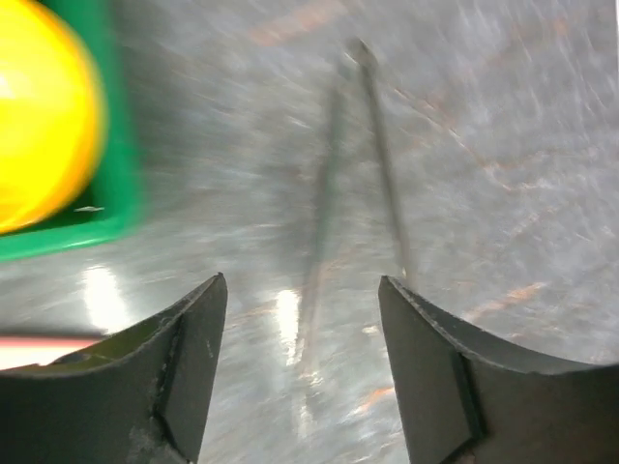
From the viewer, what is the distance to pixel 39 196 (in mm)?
179

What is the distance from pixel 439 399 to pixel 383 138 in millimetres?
210

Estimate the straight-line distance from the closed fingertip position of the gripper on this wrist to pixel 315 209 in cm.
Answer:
11.6

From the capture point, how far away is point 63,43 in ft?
0.585

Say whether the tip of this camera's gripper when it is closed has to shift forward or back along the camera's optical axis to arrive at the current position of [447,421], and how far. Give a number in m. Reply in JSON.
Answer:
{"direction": "back", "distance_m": 0.069}

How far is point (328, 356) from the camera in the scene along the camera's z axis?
26.8 centimetres

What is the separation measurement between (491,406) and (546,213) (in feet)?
0.938

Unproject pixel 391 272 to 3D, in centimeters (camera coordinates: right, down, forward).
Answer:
(6.0, 2.8, 27.3)

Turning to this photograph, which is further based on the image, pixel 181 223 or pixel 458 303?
pixel 458 303

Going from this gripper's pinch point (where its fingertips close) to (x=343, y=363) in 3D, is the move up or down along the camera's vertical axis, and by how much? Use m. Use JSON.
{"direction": "down", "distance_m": 0.073}

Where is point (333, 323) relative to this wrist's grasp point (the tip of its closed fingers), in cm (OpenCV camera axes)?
(2.0, 4.3, 11.8)

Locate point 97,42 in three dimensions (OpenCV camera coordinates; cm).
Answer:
(-10.4, -9.4, 18.4)

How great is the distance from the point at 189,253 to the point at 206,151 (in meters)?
0.067

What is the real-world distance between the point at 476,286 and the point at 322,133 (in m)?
0.163

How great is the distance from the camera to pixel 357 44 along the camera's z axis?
0.258m

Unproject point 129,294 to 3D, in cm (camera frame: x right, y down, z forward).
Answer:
(-11.4, 3.9, 24.0)

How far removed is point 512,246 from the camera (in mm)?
291

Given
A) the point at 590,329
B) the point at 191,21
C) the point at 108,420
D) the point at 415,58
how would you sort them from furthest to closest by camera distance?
the point at 590,329
the point at 415,58
the point at 191,21
the point at 108,420

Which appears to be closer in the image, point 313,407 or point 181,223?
point 181,223

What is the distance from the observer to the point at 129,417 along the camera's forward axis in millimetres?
68

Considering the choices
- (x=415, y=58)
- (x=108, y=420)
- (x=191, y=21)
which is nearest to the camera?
(x=108, y=420)

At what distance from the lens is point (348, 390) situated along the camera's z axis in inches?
10.71

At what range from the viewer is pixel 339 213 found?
263 mm

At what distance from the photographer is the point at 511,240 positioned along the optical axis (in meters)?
0.290

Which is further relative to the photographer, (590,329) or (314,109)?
(590,329)

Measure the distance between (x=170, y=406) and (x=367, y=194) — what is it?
0.204 metres

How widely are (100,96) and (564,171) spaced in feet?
1.068
